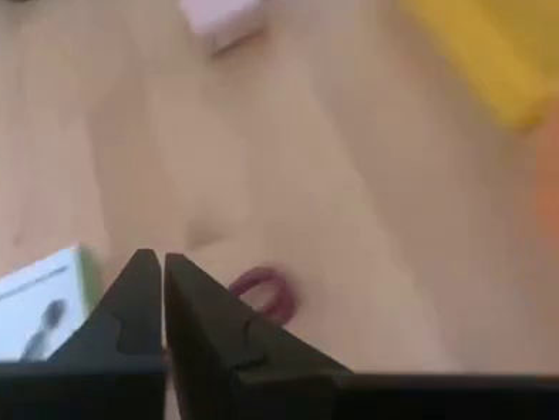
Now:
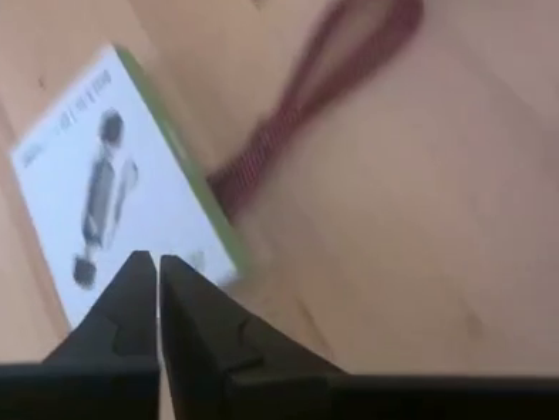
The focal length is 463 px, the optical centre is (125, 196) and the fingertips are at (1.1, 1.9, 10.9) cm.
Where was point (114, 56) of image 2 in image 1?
[75, 256]
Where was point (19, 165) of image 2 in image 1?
out of view
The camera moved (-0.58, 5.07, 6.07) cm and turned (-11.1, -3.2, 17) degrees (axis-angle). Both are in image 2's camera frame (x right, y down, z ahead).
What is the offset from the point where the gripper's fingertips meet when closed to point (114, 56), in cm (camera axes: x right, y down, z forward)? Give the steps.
Match in image 1: (75, 256)
Lens distortion: small
Corrected for the turn = (75, 256) rotated by (11.1, 3.2, -17) degrees = (107, 175)
Parallax in y = 175 − 56 = 119 px
Pixels from centre = 175 − 196 = -21 px
Depth = (focal length × move down − pixels from centre × move ahead) / parallax = (463 × 5.07 − (-21) × 6.07) / 119 = (2347.41 − (-127.47)) / 119 = 2474.88 / 119 = 20.8 cm
Right of the camera = (x − centre x) × depth / focal length = (114 − 125) × 20.8 / 463 = -0.5 cm
Down from the camera = (y − centre y) × depth / focal length = (56 − 196) × 20.8 / 463 = -6.3 cm
Offset = (right, down, depth) − fingertips = (-0.5, -6.3, 20.8) − (1.1, 1.9, 10.9) = (-1.6, -8.2, 9.9) cm
If I closed now, would that point be between the fingertips? no
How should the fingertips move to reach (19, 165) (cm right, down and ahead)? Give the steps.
Match in image 1: out of view, so can't triangulate
Depth ≈ 23.5 cm
Right of the camera = (x − centre x) × depth / focal length = (19 − 125) × 23.5 / 463 = -5.4 cm
Down from the camera = (y − centre y) × depth / focal length = (165 − 196) × 23.5 / 463 = -1.6 cm
Offset = (right, down, depth) − fingertips = (-5.4, -1.6, 23.5) − (1.1, 1.9, 10.9) = (-6.5, -3.5, 12.6) cm
If I closed now, would that point be between the fingertips? no
